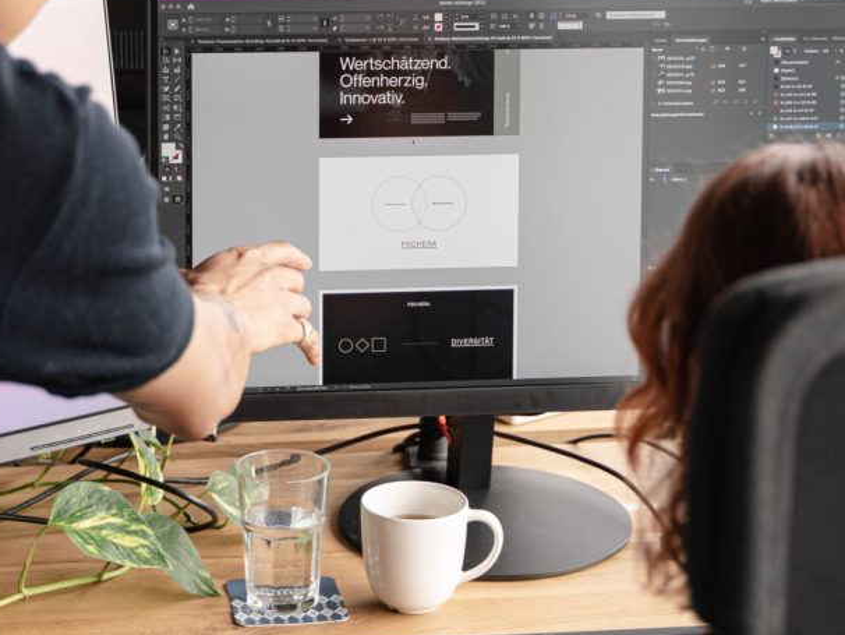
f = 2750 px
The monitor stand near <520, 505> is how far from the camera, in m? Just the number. 2.40
